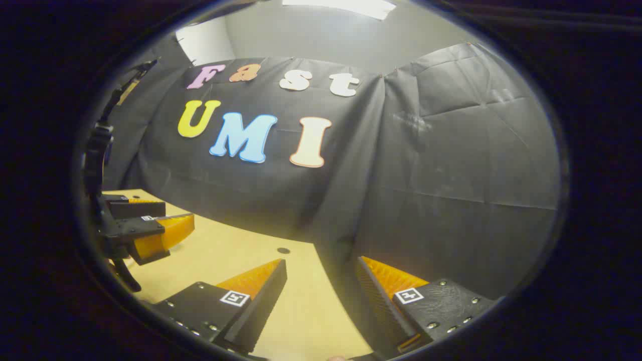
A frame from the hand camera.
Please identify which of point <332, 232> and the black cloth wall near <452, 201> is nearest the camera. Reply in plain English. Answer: The black cloth wall near <452, 201> is in front.
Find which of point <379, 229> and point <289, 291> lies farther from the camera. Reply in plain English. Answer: Looks like point <379, 229>.
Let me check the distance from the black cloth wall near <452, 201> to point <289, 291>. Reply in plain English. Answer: I'd say 0.57m.
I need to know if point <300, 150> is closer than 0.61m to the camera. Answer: No.
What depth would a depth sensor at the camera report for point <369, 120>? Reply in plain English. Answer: It's about 0.83m away.
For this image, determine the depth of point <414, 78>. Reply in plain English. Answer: Its depth is about 0.62m.
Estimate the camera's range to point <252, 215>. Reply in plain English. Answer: 0.74m from the camera.
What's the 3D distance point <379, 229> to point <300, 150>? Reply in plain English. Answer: 0.57m
